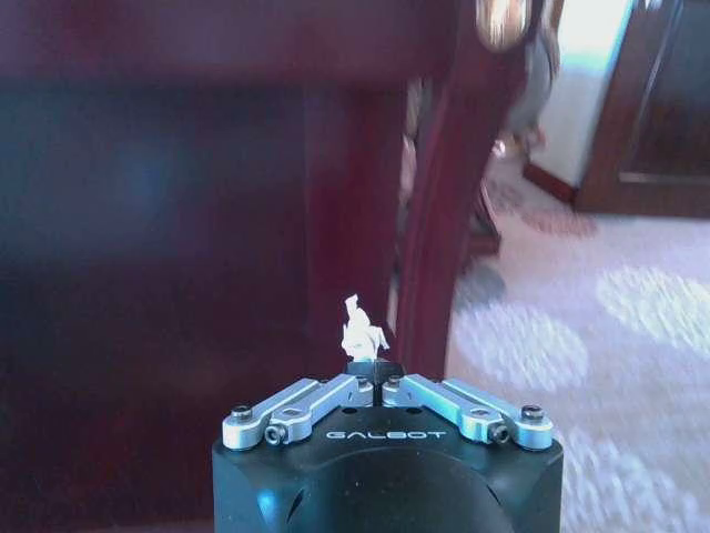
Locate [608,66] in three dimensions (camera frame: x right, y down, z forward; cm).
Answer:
(96.3, -75.9, 160.0)

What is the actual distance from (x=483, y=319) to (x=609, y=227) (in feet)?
2.904

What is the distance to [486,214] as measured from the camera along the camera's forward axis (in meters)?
1.207

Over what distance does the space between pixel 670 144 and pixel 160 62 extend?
6.271ft

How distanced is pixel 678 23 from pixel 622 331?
1.120 meters

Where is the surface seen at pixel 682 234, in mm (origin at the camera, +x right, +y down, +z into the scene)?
(1276, -135, 1648)

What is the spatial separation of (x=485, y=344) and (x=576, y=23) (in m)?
1.547

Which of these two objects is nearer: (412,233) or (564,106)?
(412,233)

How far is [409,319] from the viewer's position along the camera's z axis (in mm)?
546

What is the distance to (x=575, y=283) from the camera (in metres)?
1.325

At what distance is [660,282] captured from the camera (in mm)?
1351

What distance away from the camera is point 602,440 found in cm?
85.3

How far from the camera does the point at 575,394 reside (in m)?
0.952

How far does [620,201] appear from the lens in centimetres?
173.7

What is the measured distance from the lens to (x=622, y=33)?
1522 mm

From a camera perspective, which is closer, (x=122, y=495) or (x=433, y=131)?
(x=433, y=131)

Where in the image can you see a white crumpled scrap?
[358, 329]

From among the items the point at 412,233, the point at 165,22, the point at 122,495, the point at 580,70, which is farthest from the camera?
the point at 580,70
